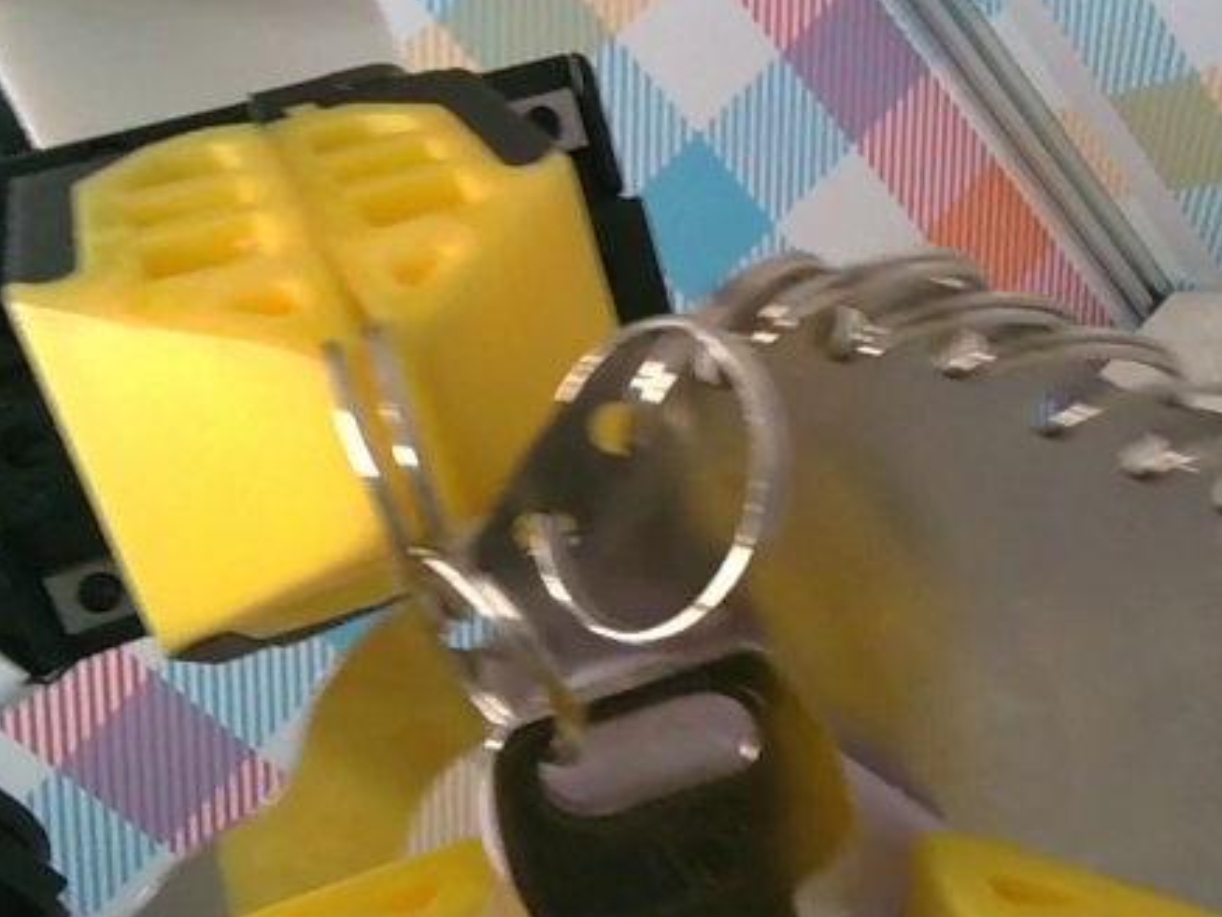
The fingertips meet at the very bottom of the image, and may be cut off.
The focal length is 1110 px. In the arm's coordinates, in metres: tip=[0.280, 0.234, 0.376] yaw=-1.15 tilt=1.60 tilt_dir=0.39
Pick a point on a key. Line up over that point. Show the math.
Key: at (654, 837)
Where the gripper would land: (710, 890)
Gap right in the picture ≈ 0.005 m, after correcting for the viewing angle (in raw pixels, the point is left of the landing spot)
Gap up in the picture ≈ -0.009 m, after correcting for the viewing angle (in raw pixels, the point is above the landing spot)
Picture right, in the arm's axes = (cos(yaw), sin(yaw)) = (cos(-1.15), sin(-1.15)) = (0.408, -0.913)
Picture up, in the arm's axes = (-sin(yaw), cos(yaw)) = (0.913, 0.408)
Move = gap right × picture right + gap up × picture up = 0.005 × (0.408, -0.913) + (-0.009) × (0.913, 0.408) = (-0.006, -0.008) m
Target = tip + move = (0.280, 0.234) + (-0.006, -0.008) = (0.274, 0.226) m
Distance to move = √((-0.006)² + (-0.008)²) = 0.010 m
Lined up before moving (within 0.02 m)? 0.010 < 0.02, so yes
